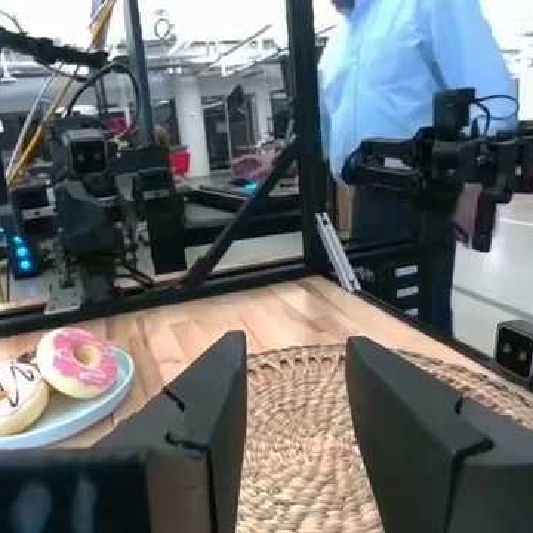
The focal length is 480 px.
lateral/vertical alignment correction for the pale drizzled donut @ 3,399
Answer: Left: 24.3 centimeters, then down: 20.2 centimeters.
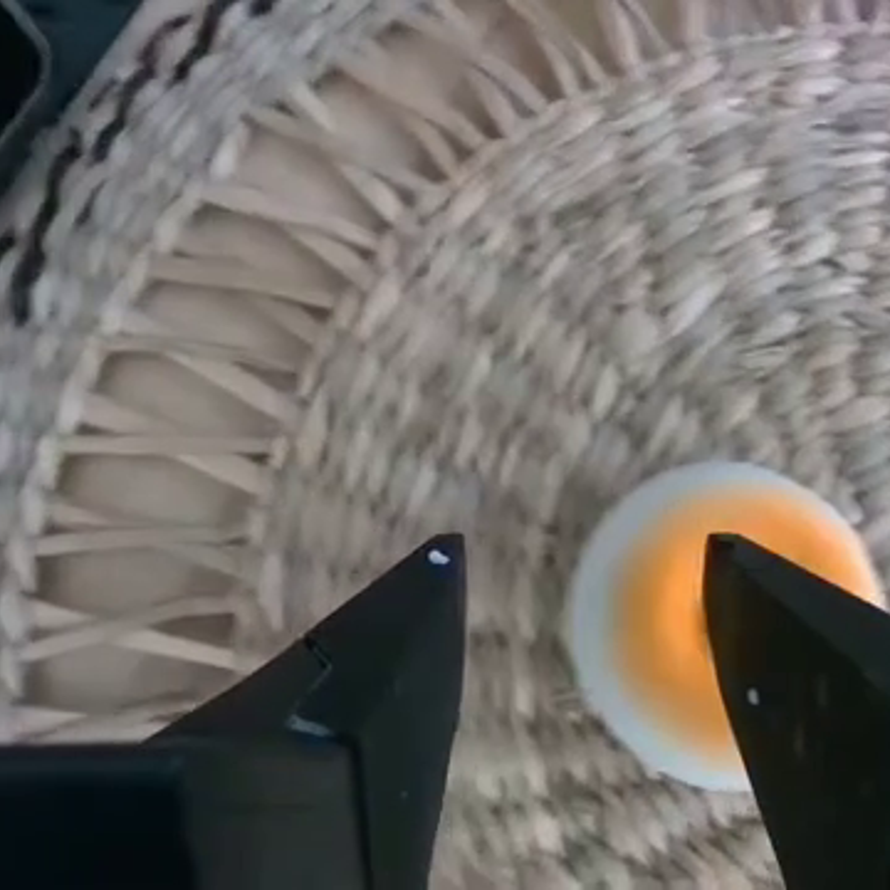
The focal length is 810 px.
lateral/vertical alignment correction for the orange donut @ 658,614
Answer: Right: 0.9 centimeters, then down: 0.9 centimeters.
